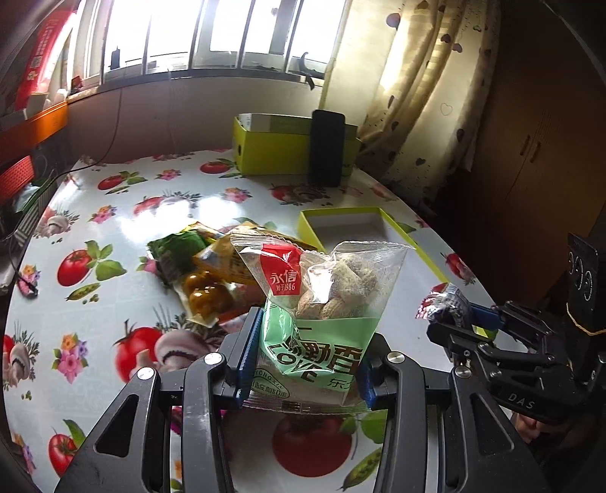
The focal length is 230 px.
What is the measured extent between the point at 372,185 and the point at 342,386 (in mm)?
528

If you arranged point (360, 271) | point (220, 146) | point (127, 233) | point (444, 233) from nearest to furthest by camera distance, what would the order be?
1. point (360, 271)
2. point (127, 233)
3. point (220, 146)
4. point (444, 233)

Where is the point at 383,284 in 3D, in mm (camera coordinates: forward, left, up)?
(85, -32, -12)

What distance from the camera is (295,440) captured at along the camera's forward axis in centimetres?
14.8

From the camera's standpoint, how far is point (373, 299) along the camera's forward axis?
0.082 meters

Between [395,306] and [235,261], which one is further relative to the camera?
[395,306]

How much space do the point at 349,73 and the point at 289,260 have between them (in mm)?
657

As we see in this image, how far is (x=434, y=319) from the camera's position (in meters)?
0.150

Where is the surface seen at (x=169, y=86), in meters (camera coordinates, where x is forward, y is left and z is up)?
(0.435, 0.360, 0.460)

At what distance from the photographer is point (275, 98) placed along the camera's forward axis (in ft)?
1.913

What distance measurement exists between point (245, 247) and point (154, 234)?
0.259 m

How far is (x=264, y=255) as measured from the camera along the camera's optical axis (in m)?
0.096

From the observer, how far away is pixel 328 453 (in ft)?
0.464

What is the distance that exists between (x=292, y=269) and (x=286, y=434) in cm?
15.5

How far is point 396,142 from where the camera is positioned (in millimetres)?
751

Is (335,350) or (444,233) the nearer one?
(335,350)

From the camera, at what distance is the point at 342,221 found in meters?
0.354

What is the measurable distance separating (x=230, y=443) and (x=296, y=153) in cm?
48.3

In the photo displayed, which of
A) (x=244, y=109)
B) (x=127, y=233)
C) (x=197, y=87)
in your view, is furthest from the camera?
(x=244, y=109)

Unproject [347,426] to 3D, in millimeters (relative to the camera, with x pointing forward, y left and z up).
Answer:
(162, -41, -152)

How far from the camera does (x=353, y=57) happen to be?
0.460 m

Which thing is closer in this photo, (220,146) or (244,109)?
(244,109)

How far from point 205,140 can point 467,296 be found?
0.750 meters
